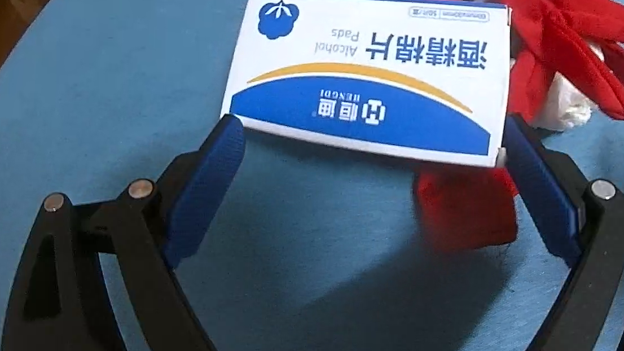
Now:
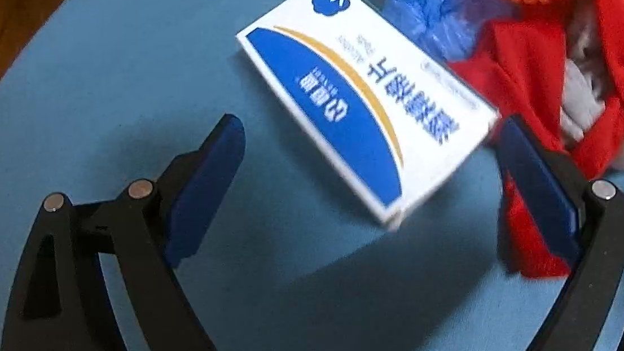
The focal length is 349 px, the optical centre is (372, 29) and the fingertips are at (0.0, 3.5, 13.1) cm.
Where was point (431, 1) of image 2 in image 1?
out of view
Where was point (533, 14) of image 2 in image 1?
out of view
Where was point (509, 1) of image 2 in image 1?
out of view
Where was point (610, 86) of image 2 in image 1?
[517, 40]
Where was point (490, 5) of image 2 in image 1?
out of view
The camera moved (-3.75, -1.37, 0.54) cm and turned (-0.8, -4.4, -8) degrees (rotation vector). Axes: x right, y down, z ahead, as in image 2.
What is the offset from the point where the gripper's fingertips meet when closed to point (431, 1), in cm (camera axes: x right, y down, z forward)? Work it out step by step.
Same point in image 1: out of view, so can't triangulate
Estimated depth ~ 16.7 cm
Right of the camera = (x - centre x) * depth / focal length = (431 - 372) * 16.7 / 349 = 2.8 cm
Down from the camera = (y - centre y) * depth / focal length = (1 - 29) * 16.7 / 349 = -1.3 cm
Offset = (right, down, depth) - fingertips = (2.8, -1.3, 16.7) - (0.0, 3.5, 13.1) = (2.8, -4.8, 3.6) cm
Is that point where the fingertips would close? no
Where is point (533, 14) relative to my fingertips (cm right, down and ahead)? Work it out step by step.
Same point in image 1: out of view, so can't triangulate
Estimated depth ~ 15.4 cm
Right of the camera ~ 7.7 cm
Down from the camera ~ -0.7 cm
Offset = (right, down, depth) - fingertips = (7.7, -0.7, 15.4) - (0.0, 3.5, 13.1) = (7.7, -4.2, 2.3) cm
Is that point where the fingertips would close? no
